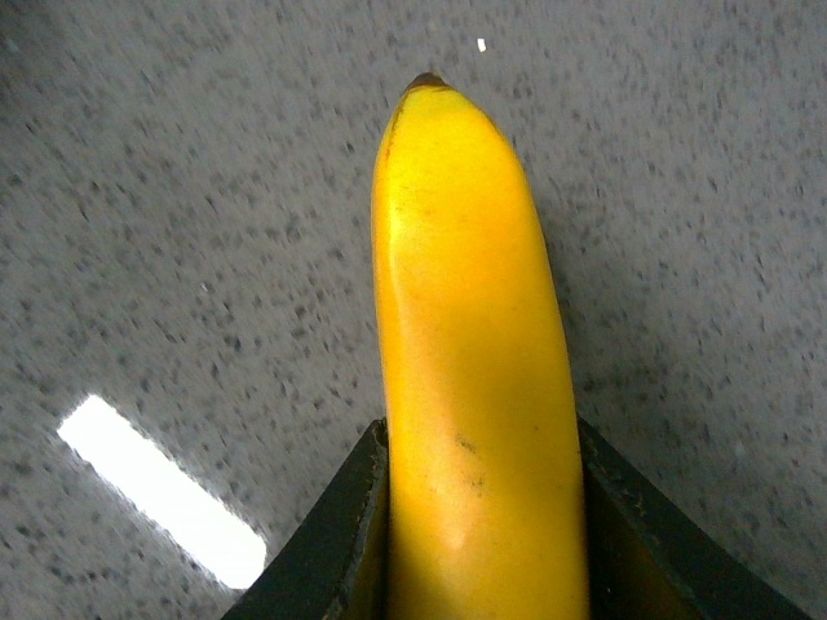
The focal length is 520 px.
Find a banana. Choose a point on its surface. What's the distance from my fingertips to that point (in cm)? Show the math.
Where the fingertips would meet: pixel (454, 431), depth ~ 10.0 cm
Banana: pixel (486, 535), depth ~ 7.1 cm
Ahead = object depth - fingertip depth = 7.1 - 10.0 = -2.9 cm
Right of the fingertips ~ 0.2 cm
Down from the fingertips ~ 0.8 cm
Straight-line distance = sqrt(ahead**2 + right**2 + down**2) = sqrt((-2.9)**2 + 0.2**2 + 0.8**2) = 3.0 cm
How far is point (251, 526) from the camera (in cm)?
11.4
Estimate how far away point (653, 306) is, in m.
0.132
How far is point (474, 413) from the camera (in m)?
0.076
